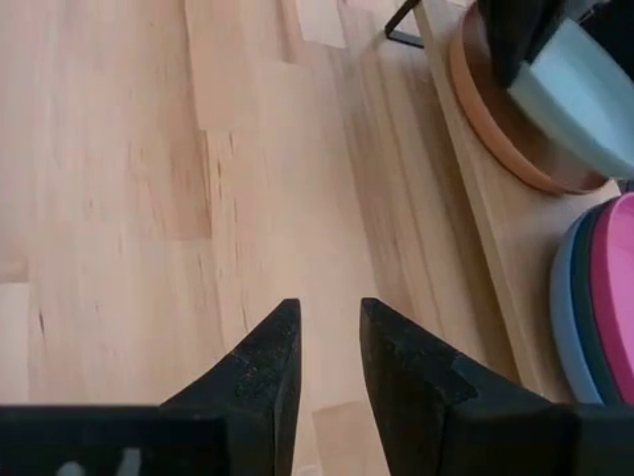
Q1. Work out how far pixel (583, 144) is from the camera's viewpoint. Round it. Don't use digits.
A1. Thirty centimetres

Q2. Measured from the camera, is pixel (15, 127) farther than pixel (481, 263)? Reply YES or NO.
A2. NO

Q3. What's the 3D distance pixel (15, 127) to pixel (583, 144)? Round it. Don't use digits.
A3. Thirty-five centimetres

Q4. Does pixel (395, 259) lie farther from the camera than pixel (345, 401)? Reply YES or NO.
A4. YES

Q5. farther from camera: pixel (350, 28) or pixel (97, 343)?
A5. Pixel (350, 28)

Q6. If you measured straight from pixel (345, 401) to pixel (97, 343) with a ruler, what would you get? Round it. Don't use digits.
A6. Fourteen centimetres

Q7. For the log: distance between pixel (395, 259) and pixel (481, 263)? Round it. Don't use digits.
A7. Nine centimetres

